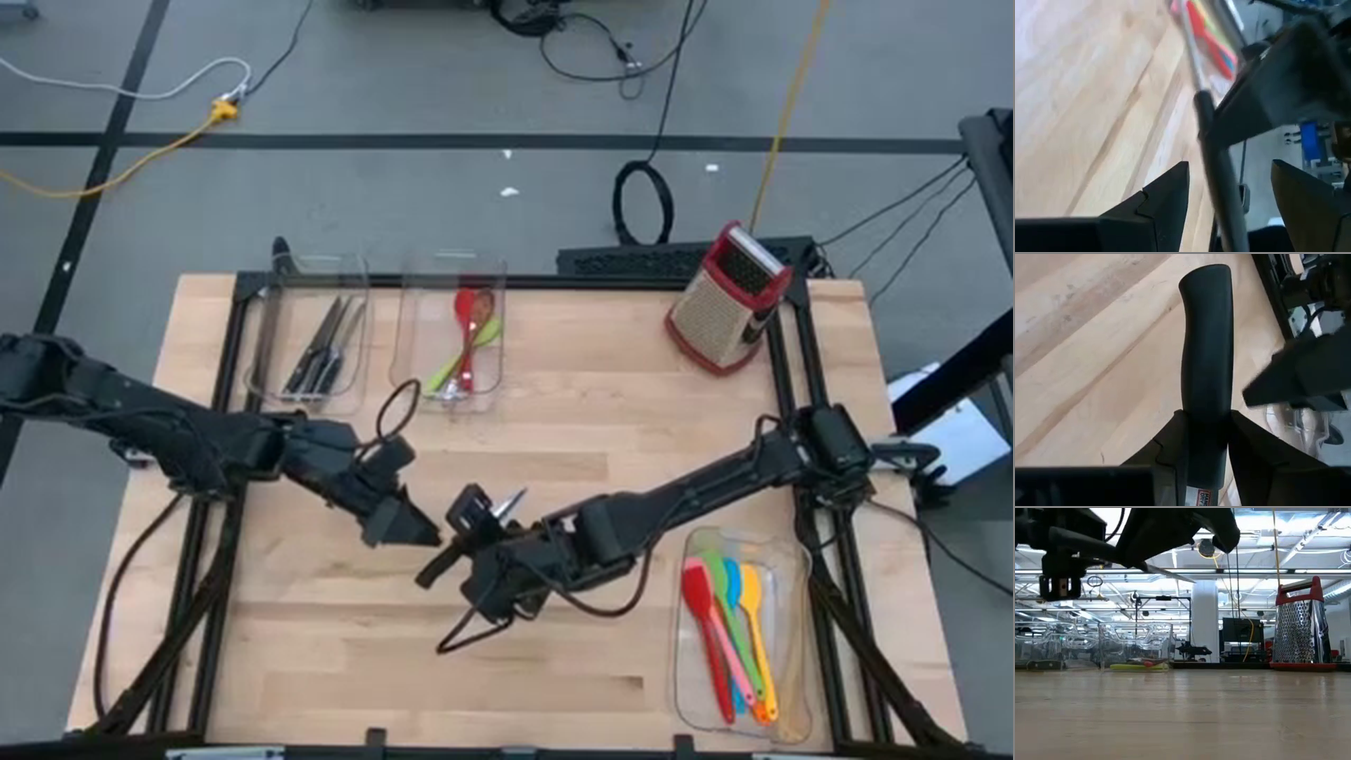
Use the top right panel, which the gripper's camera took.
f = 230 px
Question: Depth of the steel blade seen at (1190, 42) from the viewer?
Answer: ~17.0 in.

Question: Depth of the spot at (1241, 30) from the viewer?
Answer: ~25.3 in.

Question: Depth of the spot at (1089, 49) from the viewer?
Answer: ~10.0 in.

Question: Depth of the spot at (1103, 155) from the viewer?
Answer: ~9.5 in.

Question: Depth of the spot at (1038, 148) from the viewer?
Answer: ~7.8 in.

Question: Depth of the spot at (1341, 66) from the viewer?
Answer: ~4.0 in.

